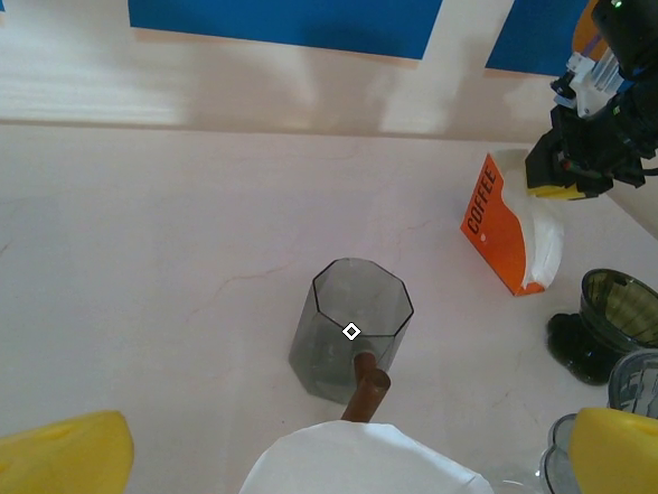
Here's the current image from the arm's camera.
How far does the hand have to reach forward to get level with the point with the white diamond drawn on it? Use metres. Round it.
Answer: 0.20 meters
